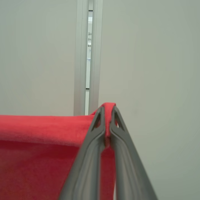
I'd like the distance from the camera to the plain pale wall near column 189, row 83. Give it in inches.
18.5 inches
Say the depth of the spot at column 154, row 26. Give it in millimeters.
479 millimeters
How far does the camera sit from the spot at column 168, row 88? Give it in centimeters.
47.5 centimeters
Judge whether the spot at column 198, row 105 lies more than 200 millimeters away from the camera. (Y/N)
Y
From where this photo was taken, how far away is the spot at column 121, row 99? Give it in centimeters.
48.6 centimeters
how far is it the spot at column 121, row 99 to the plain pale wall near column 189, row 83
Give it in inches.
9.5 inches
